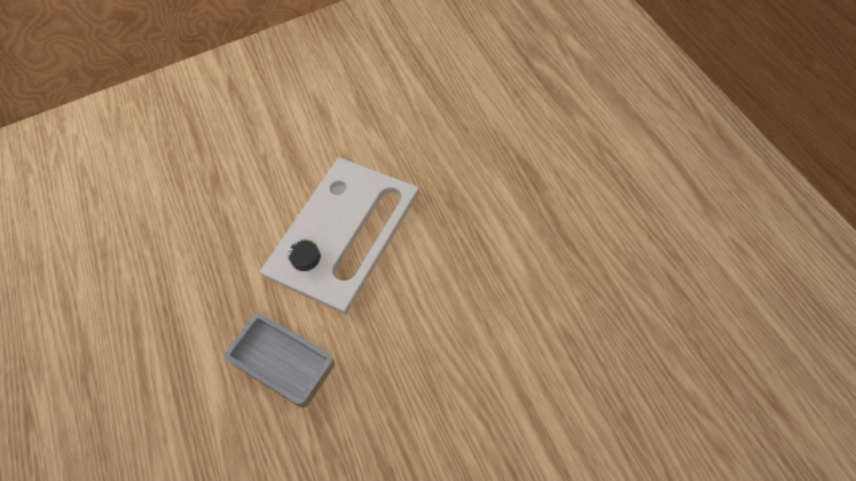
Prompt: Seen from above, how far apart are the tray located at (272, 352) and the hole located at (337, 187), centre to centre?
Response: Roughly 0.176 m.

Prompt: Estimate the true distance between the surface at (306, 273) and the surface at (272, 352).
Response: Roughly 0.076 m.

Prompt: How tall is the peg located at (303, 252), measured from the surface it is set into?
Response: Roughly 0.010 m.

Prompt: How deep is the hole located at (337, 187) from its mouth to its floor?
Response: Roughly 0.007 m.

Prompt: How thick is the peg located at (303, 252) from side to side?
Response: Roughly 0.028 m.

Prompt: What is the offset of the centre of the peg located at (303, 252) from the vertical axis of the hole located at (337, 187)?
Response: Roughly 0.080 m.

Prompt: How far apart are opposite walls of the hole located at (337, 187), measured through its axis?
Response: Roughly 0.017 m.

